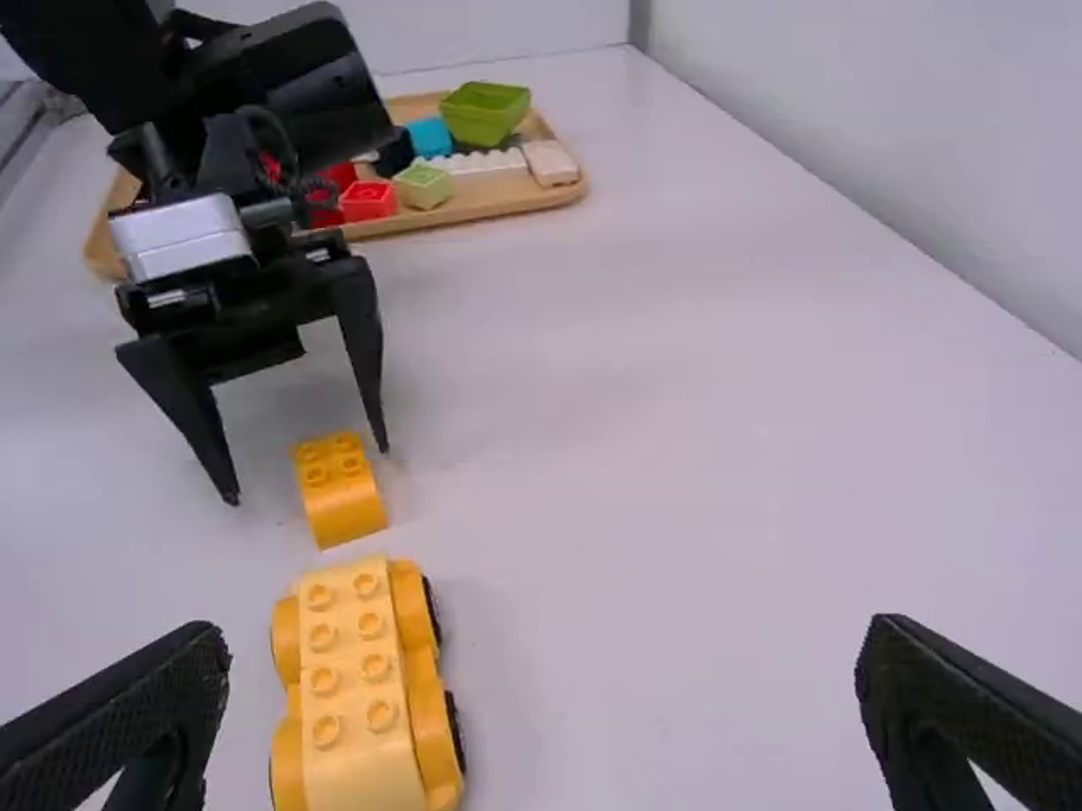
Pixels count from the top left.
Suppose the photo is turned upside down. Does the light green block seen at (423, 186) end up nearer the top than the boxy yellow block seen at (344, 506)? no
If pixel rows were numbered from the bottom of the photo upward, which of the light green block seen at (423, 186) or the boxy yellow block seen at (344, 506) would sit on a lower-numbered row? the boxy yellow block
